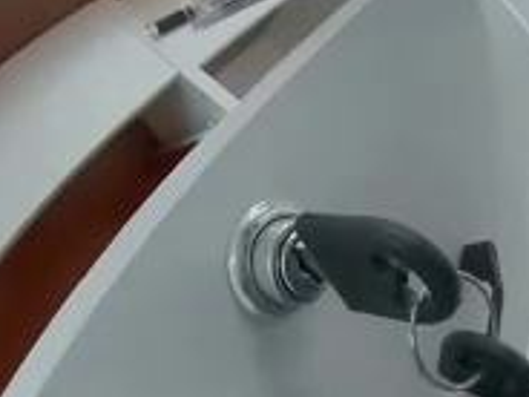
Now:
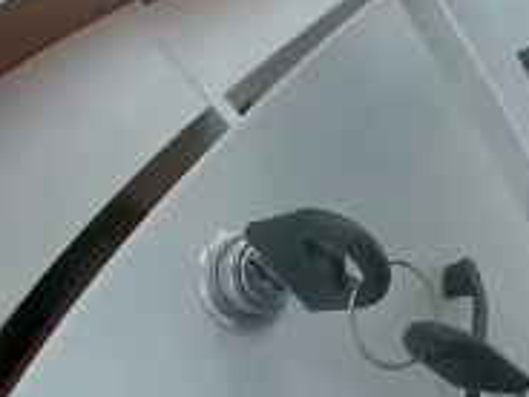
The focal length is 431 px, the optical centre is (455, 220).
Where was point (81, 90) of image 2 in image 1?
[58, 76]
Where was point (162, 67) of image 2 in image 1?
[134, 46]
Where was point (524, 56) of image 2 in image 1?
out of view
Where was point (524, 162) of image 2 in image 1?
out of view
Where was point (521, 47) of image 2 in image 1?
out of view
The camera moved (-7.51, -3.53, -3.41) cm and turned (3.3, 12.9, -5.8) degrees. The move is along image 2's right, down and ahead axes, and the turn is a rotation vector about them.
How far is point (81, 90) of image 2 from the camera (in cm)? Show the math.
In image 1: (58, 76)
Lens distortion: too large to triangulate
Estimated depth ≈ 18.6 cm
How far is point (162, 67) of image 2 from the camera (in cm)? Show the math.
In image 1: (134, 46)
Lens distortion: too large to triangulate
Estimated depth ≈ 23.5 cm
